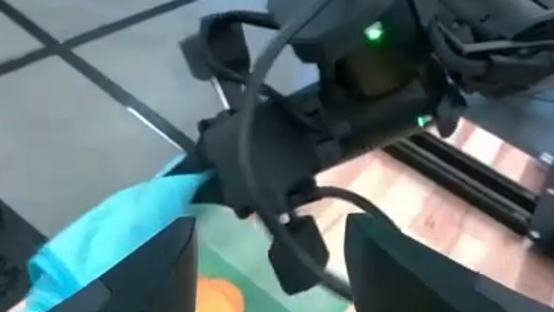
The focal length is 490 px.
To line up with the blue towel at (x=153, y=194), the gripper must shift left.
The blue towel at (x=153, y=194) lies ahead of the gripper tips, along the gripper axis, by twenty-two centimetres.
